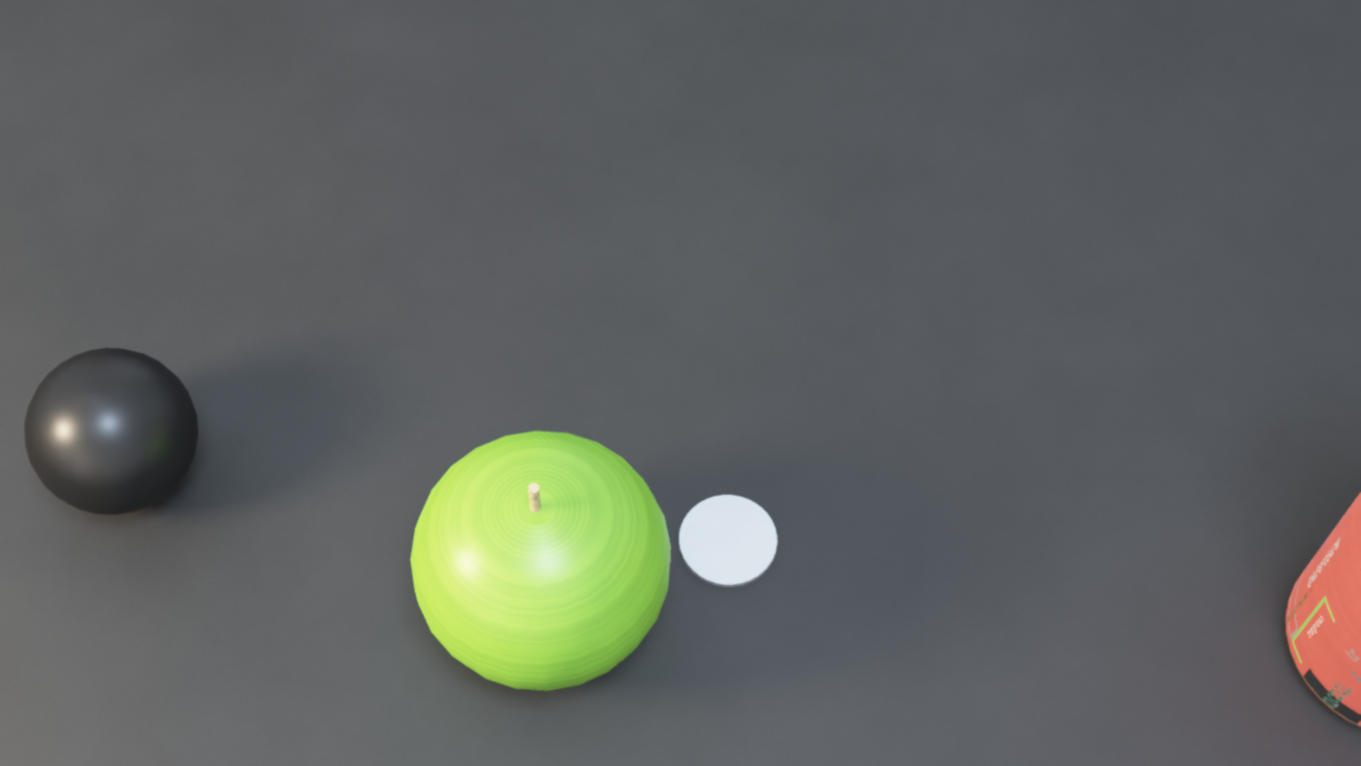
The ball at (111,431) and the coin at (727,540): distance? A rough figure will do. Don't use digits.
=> Sixteen centimetres
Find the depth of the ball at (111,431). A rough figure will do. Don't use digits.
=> Forty-seven centimetres
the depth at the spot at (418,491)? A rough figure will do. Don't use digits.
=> Fifty-one centimetres
